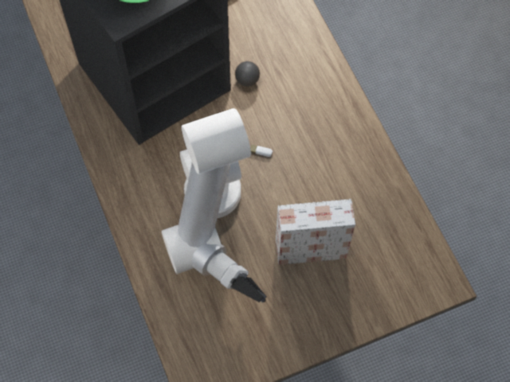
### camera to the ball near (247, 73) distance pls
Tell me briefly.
Depth: 7.7ft.

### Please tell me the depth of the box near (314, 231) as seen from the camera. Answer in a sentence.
The camera is 6.6ft from the box near (314, 231).

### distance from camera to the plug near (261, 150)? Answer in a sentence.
The depth is 7.5ft.

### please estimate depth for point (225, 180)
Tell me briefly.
About 6.4ft.

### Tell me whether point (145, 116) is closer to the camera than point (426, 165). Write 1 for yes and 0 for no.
1

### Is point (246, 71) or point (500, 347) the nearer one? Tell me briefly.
Point (246, 71), by the look of it.

